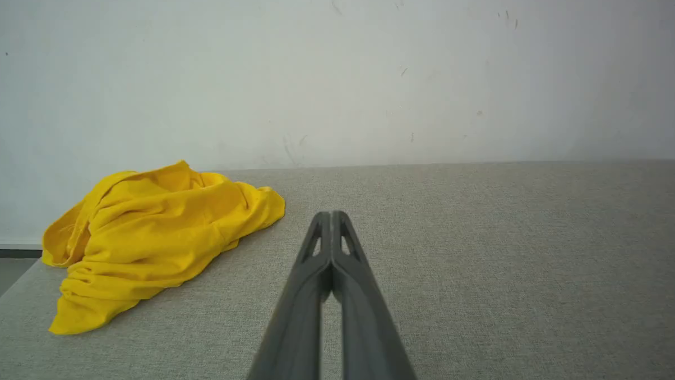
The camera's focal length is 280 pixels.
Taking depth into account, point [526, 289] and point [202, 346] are 27.3 cm apart.
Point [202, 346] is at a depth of 22.0 cm.
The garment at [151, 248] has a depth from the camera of 24.6 cm.
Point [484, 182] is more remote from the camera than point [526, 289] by 15.0 cm.
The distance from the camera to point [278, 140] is 58.2 cm.
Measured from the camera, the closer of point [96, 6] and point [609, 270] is point [609, 270].
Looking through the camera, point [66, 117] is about 56.3 cm away.
